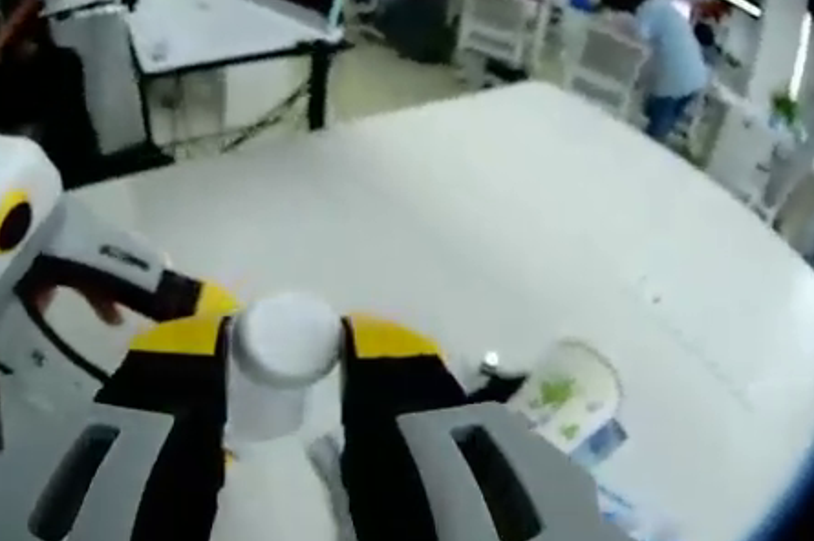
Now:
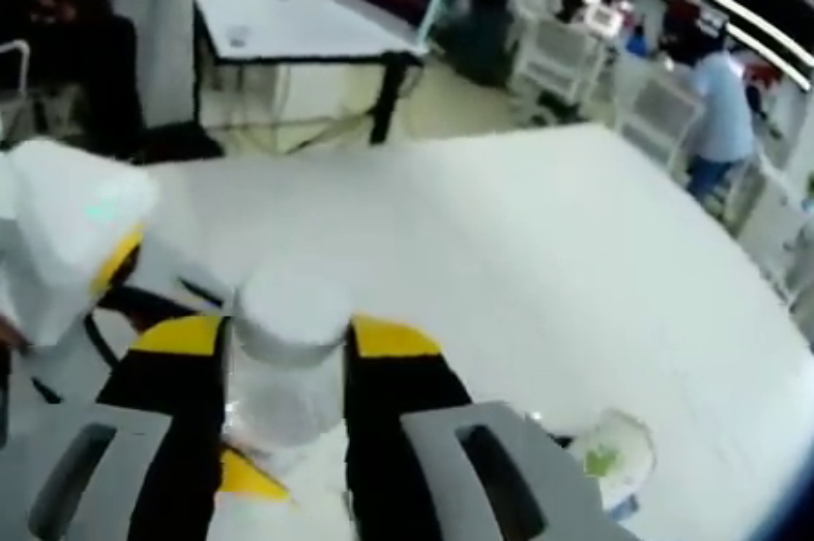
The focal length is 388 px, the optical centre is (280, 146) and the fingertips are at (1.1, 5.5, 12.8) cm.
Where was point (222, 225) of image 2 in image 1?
[168, 225]
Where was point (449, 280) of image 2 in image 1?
[390, 244]
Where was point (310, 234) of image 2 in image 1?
[250, 221]
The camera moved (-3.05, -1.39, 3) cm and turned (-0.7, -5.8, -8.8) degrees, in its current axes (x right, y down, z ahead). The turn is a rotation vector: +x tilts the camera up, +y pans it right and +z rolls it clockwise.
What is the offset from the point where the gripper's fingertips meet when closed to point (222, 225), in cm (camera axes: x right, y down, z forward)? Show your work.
Same point in image 1: (168, 225)
Lens distortion: too large to triangulate
Estimated depth ~ 36.3 cm
Right of the camera ~ -5.6 cm
Down from the camera ~ 7.6 cm
Offset = (right, down, depth) - fingertips = (-5.6, 7.6, 36.3) - (1.1, 5.5, 12.8) = (-6.7, 2.1, 23.5) cm
Between the fingers? no
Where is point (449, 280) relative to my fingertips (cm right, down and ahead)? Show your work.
Same point in image 1: (390, 244)
Lens distortion: too large to triangulate
Estimated depth ~ 32.6 cm
Right of the camera ~ 15.9 cm
Down from the camera ~ 12.7 cm
Offset = (right, down, depth) - fingertips = (15.9, 12.7, 32.6) - (1.1, 5.5, 12.8) = (14.8, 7.2, 19.8) cm
Between the fingers? no
